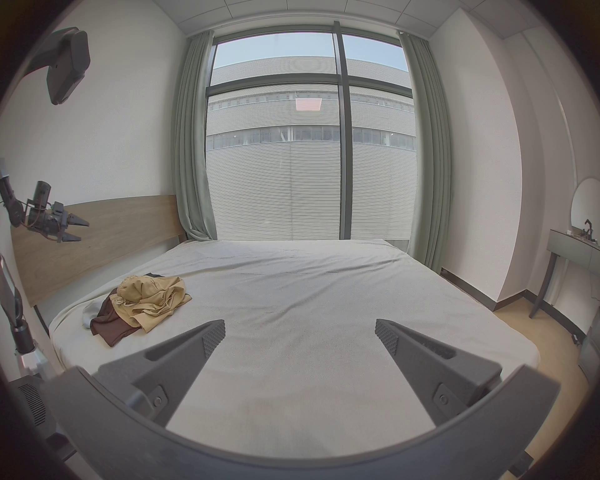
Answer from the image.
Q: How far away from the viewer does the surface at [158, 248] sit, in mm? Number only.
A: 1140
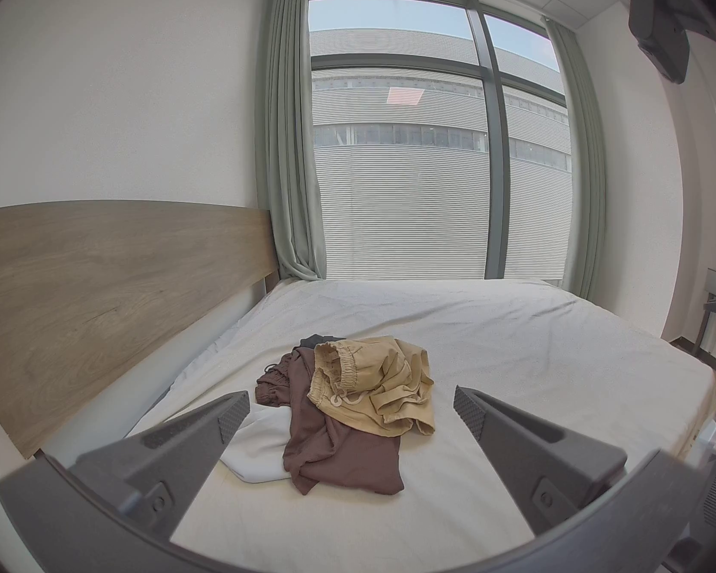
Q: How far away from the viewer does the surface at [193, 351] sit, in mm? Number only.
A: 638
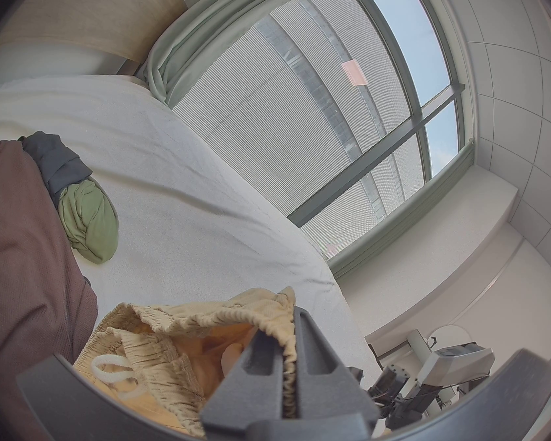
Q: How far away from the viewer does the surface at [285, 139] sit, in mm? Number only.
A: 1191
